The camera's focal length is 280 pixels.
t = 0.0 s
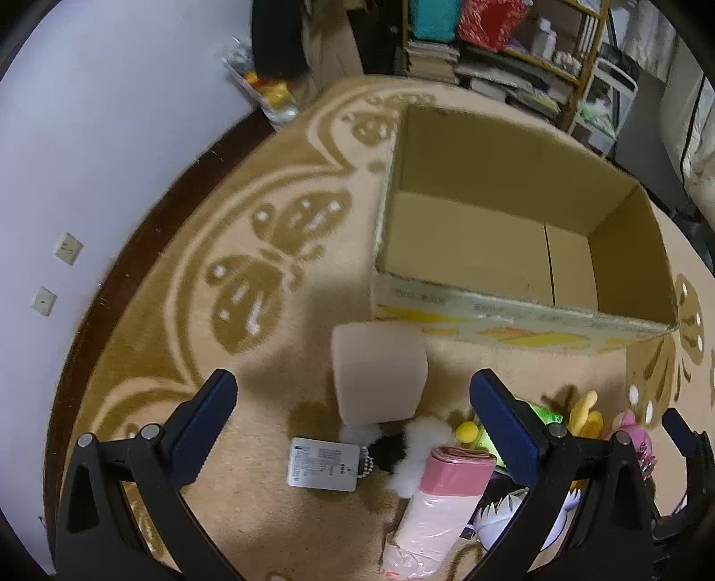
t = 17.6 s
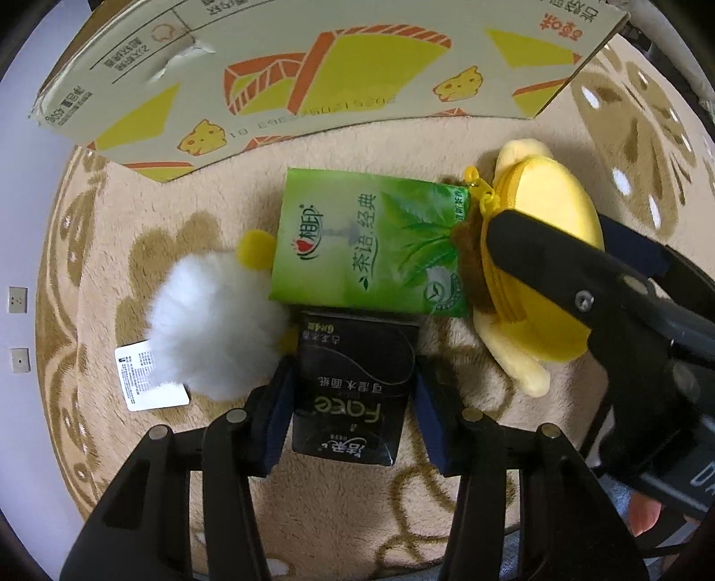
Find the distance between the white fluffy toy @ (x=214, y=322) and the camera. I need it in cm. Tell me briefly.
Looks like 8.6 centimetres.
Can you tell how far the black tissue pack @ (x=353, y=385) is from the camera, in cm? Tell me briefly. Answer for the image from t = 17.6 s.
Roughly 10.1 centimetres.
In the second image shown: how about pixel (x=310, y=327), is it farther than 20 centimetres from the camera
No.
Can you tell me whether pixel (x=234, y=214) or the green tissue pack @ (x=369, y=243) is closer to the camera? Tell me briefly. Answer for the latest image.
Going with the green tissue pack @ (x=369, y=243).
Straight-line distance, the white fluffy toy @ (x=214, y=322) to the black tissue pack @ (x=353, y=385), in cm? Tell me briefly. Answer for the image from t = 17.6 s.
I get 5.6 centimetres.
